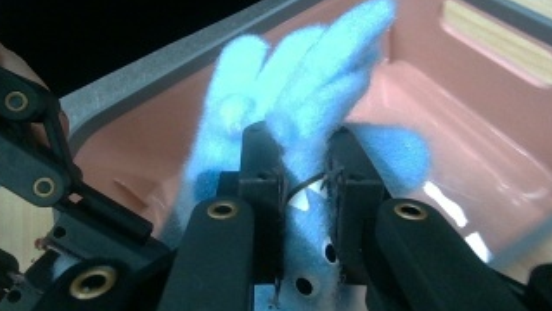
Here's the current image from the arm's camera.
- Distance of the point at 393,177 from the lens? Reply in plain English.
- From the look of it, the point at 393,177 is 9.3 centimeters from the camera.
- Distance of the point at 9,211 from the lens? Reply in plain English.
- From the look of it, the point at 9,211 is 32.5 centimeters from the camera.
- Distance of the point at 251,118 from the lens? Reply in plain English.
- From the look of it, the point at 251,118 is 9.2 centimeters from the camera.
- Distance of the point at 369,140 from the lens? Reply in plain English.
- From the look of it, the point at 369,140 is 9.6 centimeters from the camera.
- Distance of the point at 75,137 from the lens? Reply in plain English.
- From the look of it, the point at 75,137 is 23.6 centimeters from the camera.
